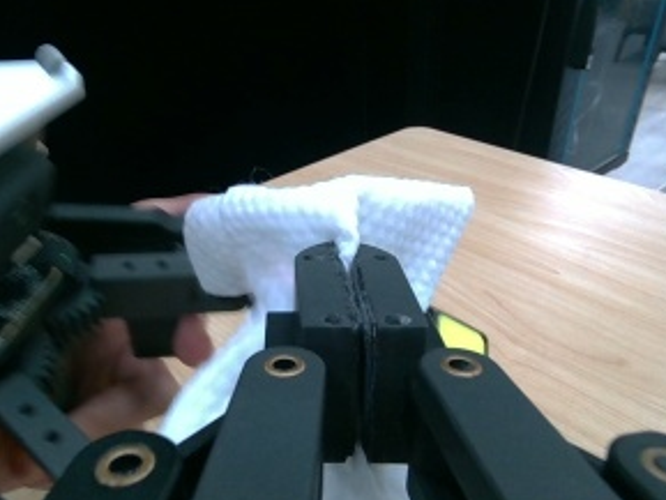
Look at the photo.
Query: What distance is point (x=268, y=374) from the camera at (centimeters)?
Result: About 6.5 cm.
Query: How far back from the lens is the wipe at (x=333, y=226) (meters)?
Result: About 0.107 m.
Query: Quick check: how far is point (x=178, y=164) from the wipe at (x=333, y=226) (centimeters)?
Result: About 107.3 cm.
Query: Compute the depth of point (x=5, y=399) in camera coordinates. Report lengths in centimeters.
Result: About 11.4 cm.
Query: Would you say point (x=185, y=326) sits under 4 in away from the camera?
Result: No.
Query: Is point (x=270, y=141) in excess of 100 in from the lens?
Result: No.
